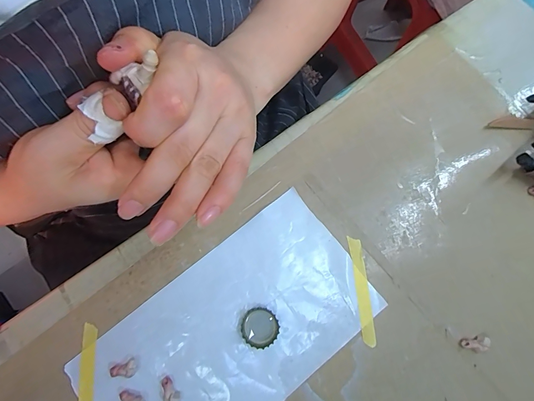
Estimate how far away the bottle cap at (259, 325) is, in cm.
24.6
